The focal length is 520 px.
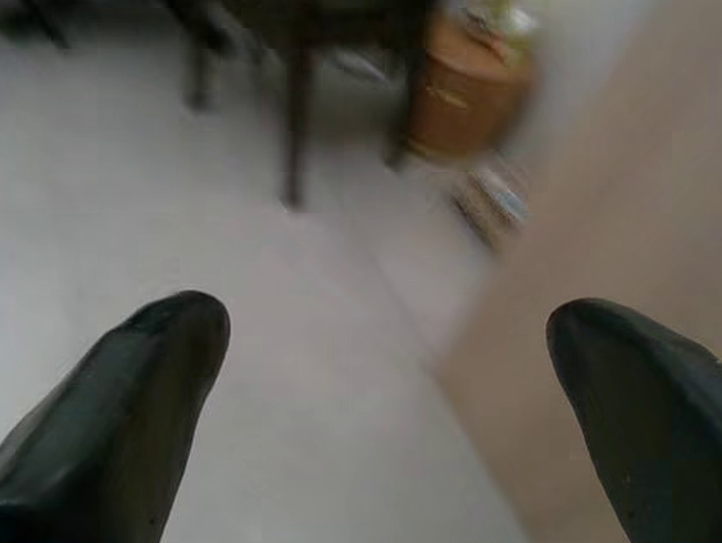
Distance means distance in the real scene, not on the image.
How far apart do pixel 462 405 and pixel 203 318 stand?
0.79 metres

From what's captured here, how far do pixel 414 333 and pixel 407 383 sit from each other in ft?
0.31

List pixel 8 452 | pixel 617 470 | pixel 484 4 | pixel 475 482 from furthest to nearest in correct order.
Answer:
pixel 484 4 → pixel 475 482 → pixel 617 470 → pixel 8 452

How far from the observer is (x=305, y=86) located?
888 mm

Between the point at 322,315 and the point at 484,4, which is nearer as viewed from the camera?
the point at 322,315

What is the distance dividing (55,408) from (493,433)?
795 mm

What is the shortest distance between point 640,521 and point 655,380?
0.02 m

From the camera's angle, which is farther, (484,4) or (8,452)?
(484,4)

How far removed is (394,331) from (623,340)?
81.6cm

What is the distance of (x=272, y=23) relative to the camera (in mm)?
829

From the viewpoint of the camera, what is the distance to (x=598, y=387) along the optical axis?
89mm

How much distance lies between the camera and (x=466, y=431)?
0.83 m

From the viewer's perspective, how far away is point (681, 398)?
6.8cm

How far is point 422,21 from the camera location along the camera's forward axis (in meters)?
0.96

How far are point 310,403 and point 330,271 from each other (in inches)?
9.90

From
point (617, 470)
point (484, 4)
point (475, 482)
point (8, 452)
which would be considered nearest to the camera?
point (8, 452)

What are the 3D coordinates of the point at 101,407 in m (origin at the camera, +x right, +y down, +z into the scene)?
(-0.031, 0.016, 0.061)

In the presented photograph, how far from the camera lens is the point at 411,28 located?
0.96m

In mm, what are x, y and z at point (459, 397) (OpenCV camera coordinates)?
(157, 200, 828)

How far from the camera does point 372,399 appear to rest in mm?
815

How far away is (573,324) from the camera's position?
97mm

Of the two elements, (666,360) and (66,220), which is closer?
(666,360)

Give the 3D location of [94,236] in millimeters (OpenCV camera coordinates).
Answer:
(-459, -60, 869)
